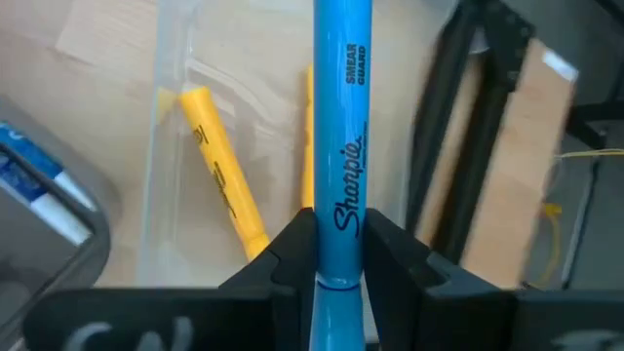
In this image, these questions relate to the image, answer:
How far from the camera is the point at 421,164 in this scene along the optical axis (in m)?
0.242

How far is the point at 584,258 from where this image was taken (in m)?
1.732

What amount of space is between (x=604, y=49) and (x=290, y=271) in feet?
7.739

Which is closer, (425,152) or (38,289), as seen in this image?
(38,289)

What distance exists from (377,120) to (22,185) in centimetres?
21.8

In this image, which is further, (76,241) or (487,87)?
(487,87)

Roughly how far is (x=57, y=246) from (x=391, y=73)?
0.799 ft

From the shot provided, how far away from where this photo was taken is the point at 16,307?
164mm

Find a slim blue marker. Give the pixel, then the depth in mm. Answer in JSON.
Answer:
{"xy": [341, 136], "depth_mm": 90}

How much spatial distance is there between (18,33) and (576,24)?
2180 millimetres

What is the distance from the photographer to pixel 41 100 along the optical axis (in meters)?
0.167

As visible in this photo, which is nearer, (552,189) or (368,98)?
(368,98)

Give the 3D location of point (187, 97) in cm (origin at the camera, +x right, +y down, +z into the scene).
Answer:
(-6.7, -4.3, 17.3)

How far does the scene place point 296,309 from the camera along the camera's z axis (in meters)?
0.055

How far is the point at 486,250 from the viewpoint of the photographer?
0.976ft

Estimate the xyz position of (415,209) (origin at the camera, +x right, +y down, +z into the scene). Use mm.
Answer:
(81, 26, 245)

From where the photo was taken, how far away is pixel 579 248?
1.708 m

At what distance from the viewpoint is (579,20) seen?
5.243 ft
